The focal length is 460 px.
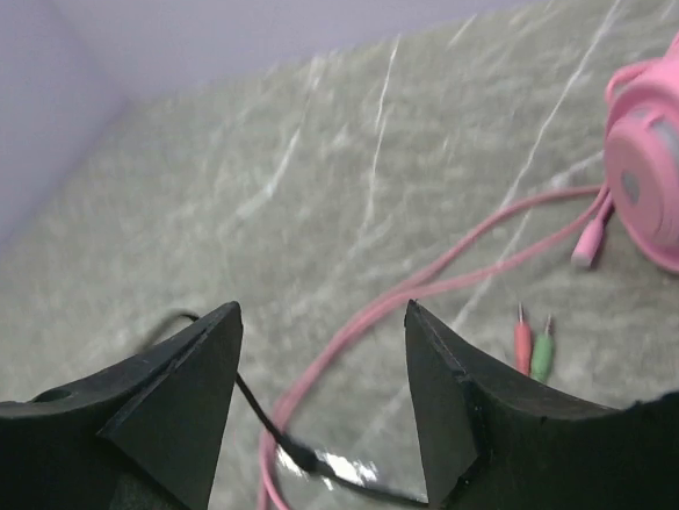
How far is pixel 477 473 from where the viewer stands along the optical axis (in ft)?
0.234

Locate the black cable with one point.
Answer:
(296, 453)

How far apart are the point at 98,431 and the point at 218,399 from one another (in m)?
0.060

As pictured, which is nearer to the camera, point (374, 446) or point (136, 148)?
point (374, 446)

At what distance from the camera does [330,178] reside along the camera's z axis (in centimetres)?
43.1

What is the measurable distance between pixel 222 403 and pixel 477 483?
7.6cm

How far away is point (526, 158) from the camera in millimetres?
341

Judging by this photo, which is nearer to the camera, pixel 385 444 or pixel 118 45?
pixel 385 444

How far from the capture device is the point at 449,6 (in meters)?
0.518

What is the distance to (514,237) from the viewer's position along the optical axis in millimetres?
301

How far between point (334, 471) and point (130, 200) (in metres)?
0.466

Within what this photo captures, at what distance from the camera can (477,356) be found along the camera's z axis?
9.9cm

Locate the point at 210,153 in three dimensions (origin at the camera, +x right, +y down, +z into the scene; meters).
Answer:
(-0.161, -0.127, 0.572)

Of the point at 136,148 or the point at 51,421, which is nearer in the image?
the point at 51,421

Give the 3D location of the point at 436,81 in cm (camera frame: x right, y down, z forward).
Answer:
(9.8, -17.3, 45.8)

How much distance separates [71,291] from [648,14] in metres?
0.623

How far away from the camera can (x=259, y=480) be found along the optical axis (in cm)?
26.8

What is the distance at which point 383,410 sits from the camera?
263mm

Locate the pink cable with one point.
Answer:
(440,286)

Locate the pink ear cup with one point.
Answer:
(659,180)
